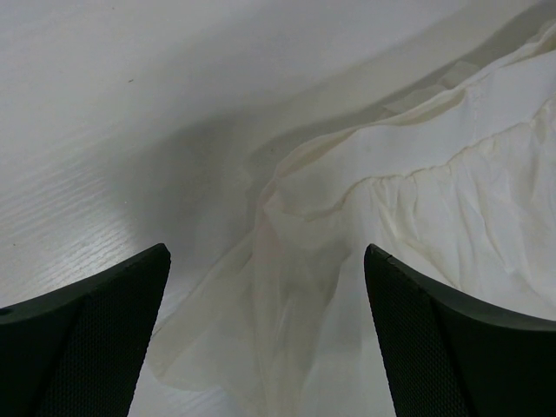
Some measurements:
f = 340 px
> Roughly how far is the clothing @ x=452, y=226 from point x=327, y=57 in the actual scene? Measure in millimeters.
129 mm.
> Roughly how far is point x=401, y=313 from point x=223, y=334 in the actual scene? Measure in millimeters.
140 mm.
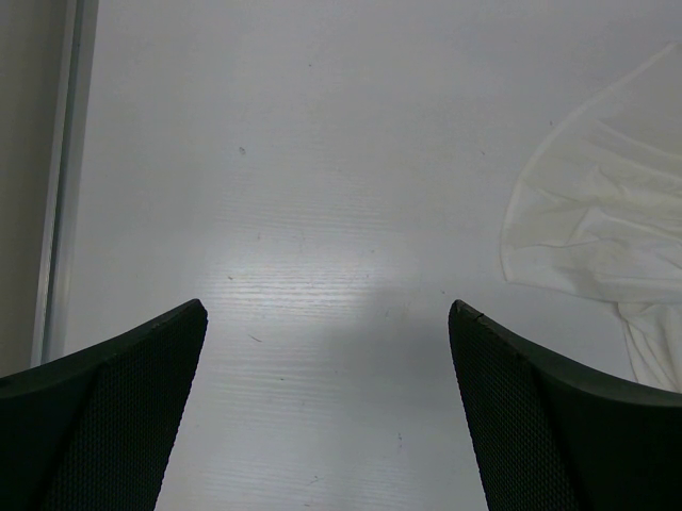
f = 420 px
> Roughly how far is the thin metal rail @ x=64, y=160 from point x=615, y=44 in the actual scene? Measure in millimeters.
523 mm.
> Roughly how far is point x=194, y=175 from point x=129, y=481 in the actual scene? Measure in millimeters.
326 mm.
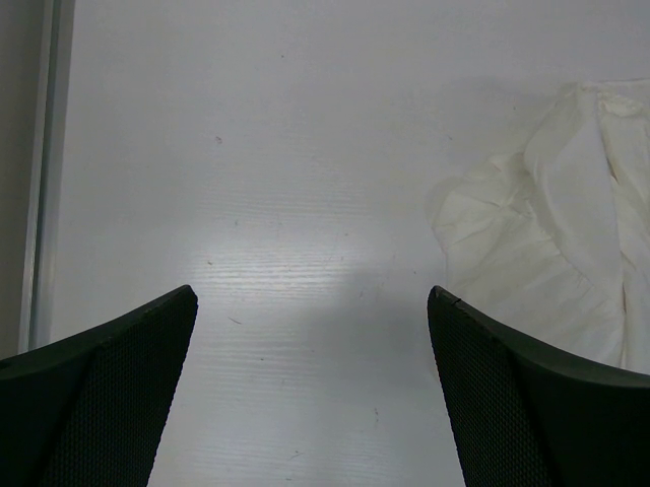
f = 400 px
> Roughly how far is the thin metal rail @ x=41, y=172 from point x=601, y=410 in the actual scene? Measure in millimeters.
476 mm.
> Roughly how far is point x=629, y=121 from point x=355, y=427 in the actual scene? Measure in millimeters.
367 mm.
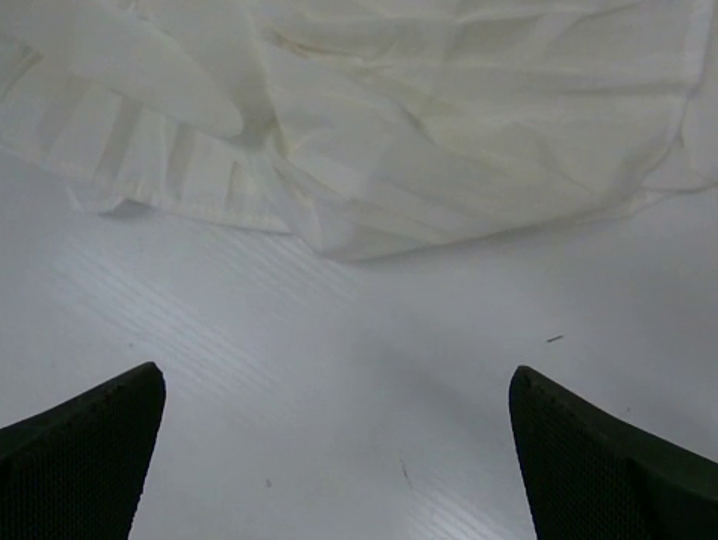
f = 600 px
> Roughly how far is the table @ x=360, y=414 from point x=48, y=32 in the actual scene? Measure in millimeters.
227 mm.
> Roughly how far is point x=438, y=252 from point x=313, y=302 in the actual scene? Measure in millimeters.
65 mm.
